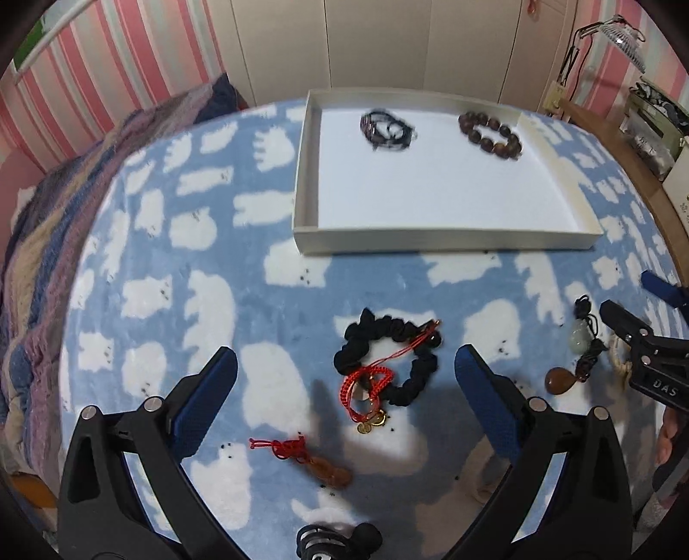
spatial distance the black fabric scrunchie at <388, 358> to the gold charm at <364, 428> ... 5.1 centimeters
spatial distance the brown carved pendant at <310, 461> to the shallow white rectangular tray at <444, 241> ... 19.0 centimeters
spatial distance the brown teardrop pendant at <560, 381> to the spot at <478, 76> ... 124.1 centimeters
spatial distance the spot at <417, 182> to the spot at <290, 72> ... 91.1 centimeters
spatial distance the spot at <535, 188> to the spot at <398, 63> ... 91.4 centimeters
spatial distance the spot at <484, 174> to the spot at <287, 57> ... 91.4 centimeters
